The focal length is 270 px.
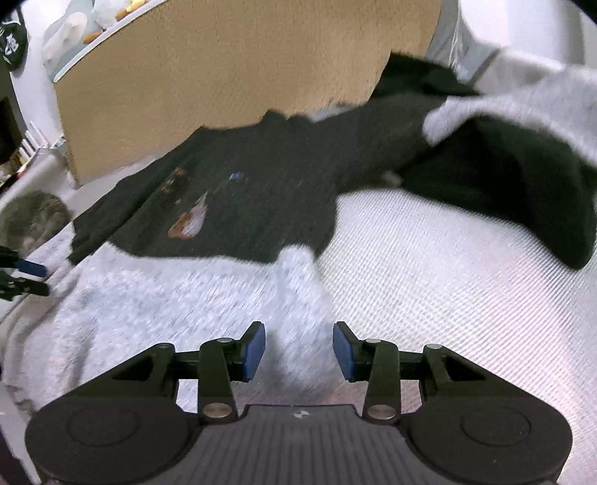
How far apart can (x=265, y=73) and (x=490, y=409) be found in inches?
26.26

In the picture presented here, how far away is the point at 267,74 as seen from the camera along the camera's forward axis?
51.9cm

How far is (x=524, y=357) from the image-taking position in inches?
4.64

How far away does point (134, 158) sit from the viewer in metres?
0.690

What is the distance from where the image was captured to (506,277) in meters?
0.157

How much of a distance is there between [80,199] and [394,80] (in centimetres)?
90.1

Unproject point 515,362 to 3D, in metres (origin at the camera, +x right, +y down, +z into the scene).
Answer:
(0.130, 0.058, 0.118)

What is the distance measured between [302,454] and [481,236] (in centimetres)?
21.3

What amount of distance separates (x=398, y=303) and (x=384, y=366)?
0.099m

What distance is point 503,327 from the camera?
0.136 m

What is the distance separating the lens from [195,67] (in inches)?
20.42

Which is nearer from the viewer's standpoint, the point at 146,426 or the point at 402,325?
the point at 146,426

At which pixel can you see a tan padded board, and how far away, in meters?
(223, 75), 0.529 meters

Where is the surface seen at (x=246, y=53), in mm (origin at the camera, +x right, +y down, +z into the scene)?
(-108, -473, 491)

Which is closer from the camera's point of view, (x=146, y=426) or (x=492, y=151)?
(x=146, y=426)

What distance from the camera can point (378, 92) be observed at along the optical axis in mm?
451

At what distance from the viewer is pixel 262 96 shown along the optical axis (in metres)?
0.550

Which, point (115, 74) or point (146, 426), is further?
point (115, 74)
